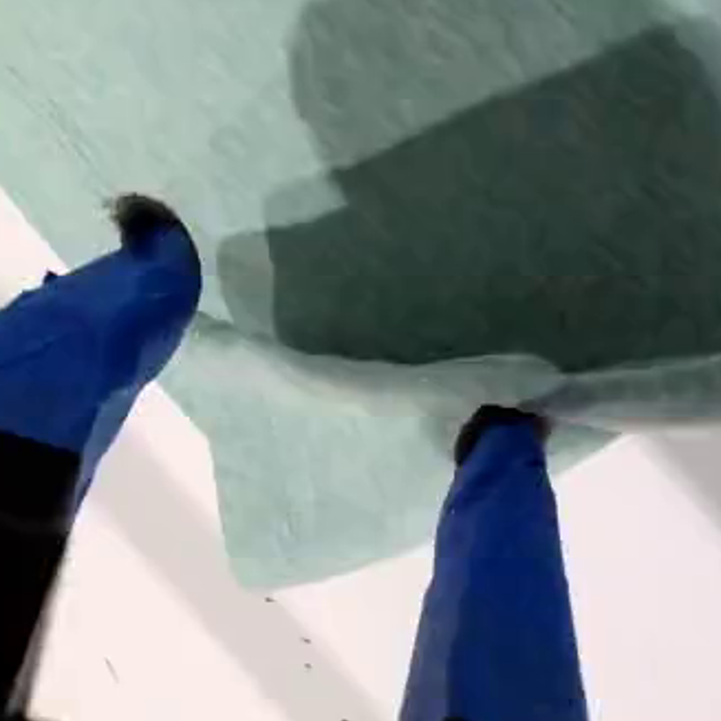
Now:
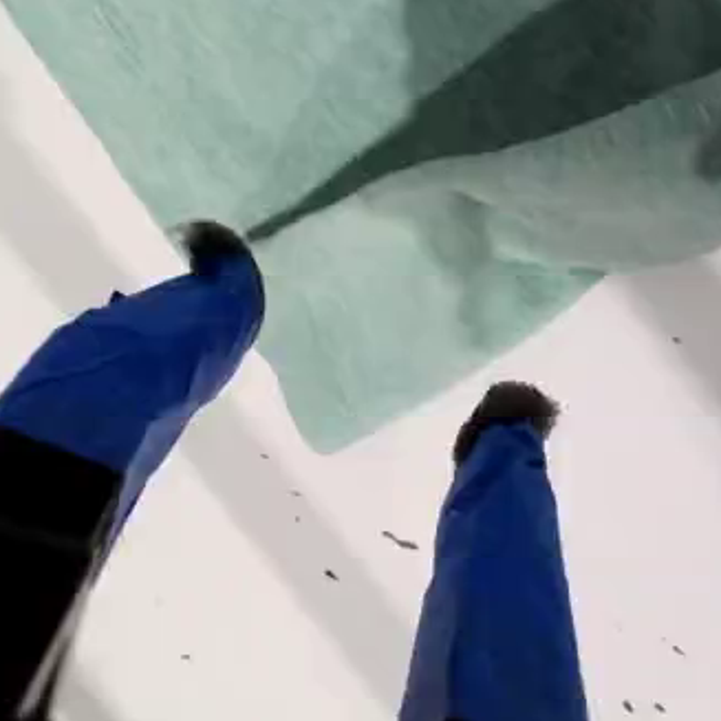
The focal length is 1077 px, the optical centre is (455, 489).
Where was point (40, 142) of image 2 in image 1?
[2, 275]
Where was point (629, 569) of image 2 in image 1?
out of view
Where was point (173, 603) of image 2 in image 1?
out of view
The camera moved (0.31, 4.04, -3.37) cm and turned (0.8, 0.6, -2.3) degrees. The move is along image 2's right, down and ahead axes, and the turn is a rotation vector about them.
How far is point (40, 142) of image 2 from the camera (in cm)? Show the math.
Match in image 1: (2, 275)
Lens distortion: small
Corrected for the turn = (2, 275) rotated by (-0.8, -0.6, 2.3) degrees = (-1, 271)
Shift in y = 271 - 142 = 129 px
Pixels from centre = 271 - 489 = -218 px
Depth = (focal length * move down - pixels from centre * move ahead) / shift = (1077 * 4.04 - (-218) * (-3.37)) / 129 = (4351.08 - 734.66) / 129 = 3616.42 / 129 = 28.0 cm
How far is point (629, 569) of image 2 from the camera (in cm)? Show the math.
Match in image 1: out of view, so can't triangulate
Estimated depth: about 27.0 cm
